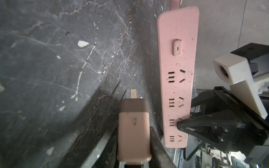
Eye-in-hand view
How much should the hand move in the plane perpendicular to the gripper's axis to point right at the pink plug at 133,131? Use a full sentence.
To point right at the pink plug at 133,131, I need to shift 0.0 inches to the right and 0.8 inches up.
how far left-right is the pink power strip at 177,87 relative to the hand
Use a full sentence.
The horizontal offset in the image from the tool tip to the pink power strip at 177,87 is 2.4 inches to the right.
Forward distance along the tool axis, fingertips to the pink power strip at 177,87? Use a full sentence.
The fingertips would draw even with the pink power strip at 177,87 after a forward move of 1.9 inches.
